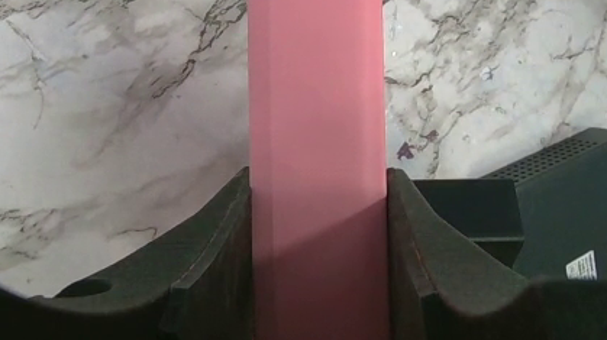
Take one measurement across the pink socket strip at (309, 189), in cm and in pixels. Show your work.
Actual size ~ 2.8 cm
Endpoints: (252, 191), (384, 188)
Size in the image = sqrt((384 - 252)**2 + (191 - 188)**2) = 132 px
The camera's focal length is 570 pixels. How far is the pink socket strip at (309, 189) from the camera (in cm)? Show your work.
Distance from the camera = focal length * actual size / size in the image = 570 * 2.8 / 132 = 12.1 cm
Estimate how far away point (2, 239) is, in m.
0.194
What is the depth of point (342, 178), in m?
0.121
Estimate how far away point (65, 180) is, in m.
0.202
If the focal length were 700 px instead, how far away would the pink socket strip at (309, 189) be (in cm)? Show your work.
Distance from the camera = focal length * actual size / size in the image = 700 * 2.8 / 132 = 14.8 cm
